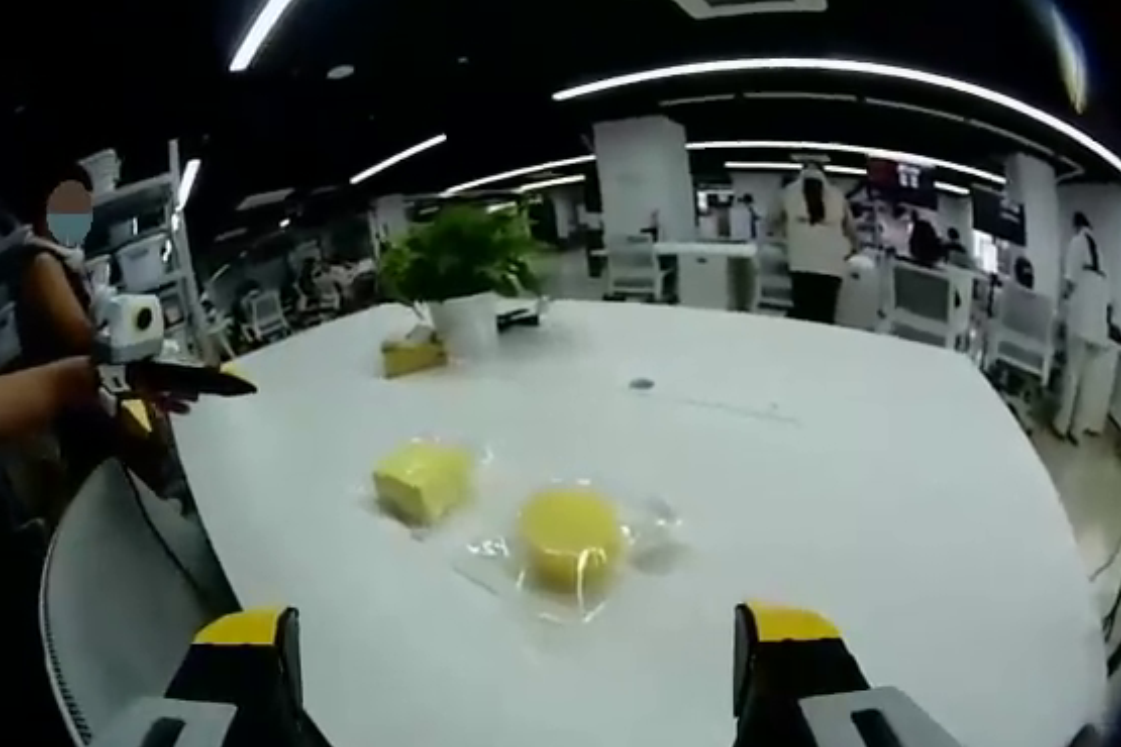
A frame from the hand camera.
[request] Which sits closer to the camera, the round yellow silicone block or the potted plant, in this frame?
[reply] Pretty sure it's the round yellow silicone block.
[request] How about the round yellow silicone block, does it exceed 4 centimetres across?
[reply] Yes
